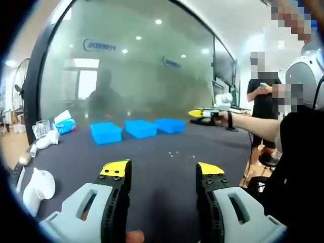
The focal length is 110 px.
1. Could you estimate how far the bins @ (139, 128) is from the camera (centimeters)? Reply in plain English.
The range from the camera to the bins @ (139, 128) is 46.5 centimeters.
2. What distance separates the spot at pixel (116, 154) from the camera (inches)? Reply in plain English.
The camera sees the spot at pixel (116, 154) at a depth of 12.1 inches.
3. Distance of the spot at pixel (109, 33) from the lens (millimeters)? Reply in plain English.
The range from the camera to the spot at pixel (109, 33) is 489 millimeters.
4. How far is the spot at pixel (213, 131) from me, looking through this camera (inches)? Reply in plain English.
The estimated depth of the spot at pixel (213, 131) from the camera is 25.9 inches.
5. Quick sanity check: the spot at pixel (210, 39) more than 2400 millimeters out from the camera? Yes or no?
no
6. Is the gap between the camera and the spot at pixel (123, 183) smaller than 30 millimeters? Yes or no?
no
